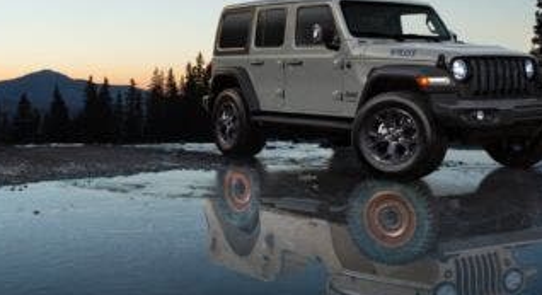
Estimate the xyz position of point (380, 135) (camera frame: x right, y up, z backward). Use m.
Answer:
(1.37, 0.16, -10.41)

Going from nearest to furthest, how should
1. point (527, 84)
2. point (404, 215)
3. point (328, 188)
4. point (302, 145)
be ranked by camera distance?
point (404, 215) → point (328, 188) → point (527, 84) → point (302, 145)

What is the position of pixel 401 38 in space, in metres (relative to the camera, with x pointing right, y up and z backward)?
(1.87, 1.58, -11.85)

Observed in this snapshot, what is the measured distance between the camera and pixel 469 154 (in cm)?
1481

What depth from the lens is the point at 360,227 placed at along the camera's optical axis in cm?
664

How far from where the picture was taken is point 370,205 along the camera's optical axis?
783 cm

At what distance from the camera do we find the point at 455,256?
550 centimetres

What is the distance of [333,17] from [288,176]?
2.64 meters

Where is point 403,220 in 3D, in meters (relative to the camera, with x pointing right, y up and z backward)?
(1.09, -0.60, -6.98)

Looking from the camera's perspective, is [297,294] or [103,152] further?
[103,152]

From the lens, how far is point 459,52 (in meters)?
10.1

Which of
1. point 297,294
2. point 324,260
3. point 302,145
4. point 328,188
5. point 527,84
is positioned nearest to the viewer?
point 297,294

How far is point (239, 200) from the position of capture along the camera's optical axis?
8.29 metres

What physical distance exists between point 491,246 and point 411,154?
4225 millimetres

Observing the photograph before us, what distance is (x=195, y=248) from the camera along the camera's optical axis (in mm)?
5848

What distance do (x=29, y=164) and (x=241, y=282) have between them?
8.01 meters

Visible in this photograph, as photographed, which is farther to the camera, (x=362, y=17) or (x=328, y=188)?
(x=362, y=17)

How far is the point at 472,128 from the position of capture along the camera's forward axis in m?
9.88

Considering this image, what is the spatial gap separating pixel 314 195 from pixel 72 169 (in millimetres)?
4253

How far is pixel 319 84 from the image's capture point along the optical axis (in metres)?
11.7

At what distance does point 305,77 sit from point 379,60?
1.56m

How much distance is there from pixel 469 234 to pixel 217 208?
241 cm

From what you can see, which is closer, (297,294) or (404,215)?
(297,294)
